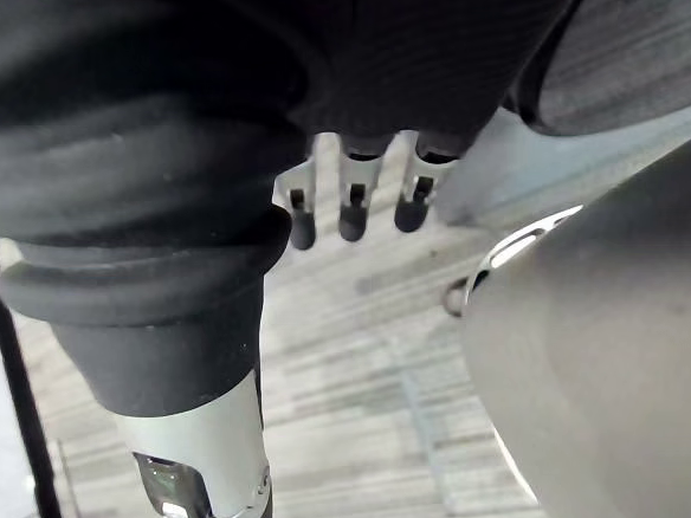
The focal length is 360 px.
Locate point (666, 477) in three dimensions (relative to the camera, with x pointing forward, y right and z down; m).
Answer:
(0.115, 0.107, 0.073)

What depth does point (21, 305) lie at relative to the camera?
8.3 centimetres

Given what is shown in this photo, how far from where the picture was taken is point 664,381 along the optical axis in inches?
4.56

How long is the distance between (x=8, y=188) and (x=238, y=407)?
12.4cm

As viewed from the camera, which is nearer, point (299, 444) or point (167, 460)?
point (167, 460)

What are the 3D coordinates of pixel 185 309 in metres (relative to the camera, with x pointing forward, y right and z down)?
(0.086, -0.039, 0.012)

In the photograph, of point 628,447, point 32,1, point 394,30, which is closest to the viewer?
point 32,1

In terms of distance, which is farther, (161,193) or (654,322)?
(654,322)

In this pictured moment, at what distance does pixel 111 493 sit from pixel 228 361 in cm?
110.0

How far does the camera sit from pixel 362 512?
68.3 cm

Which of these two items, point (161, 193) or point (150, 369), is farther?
point (150, 369)

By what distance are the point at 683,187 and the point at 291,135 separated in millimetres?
139

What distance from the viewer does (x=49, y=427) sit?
0.94 meters

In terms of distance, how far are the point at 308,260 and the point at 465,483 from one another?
0.50m

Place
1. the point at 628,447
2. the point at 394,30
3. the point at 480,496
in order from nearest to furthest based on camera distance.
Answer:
the point at 394,30
the point at 628,447
the point at 480,496

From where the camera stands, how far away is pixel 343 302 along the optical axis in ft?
2.29

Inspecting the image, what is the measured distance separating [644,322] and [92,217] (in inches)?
6.52

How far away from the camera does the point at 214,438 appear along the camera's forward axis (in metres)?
0.16

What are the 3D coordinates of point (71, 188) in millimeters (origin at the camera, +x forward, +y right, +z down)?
(66, -50, -13)

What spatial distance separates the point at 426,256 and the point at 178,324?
1.921 feet

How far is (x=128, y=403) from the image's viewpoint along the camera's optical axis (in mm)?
107

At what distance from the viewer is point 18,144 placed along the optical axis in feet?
0.20

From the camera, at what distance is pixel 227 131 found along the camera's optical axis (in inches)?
2.80
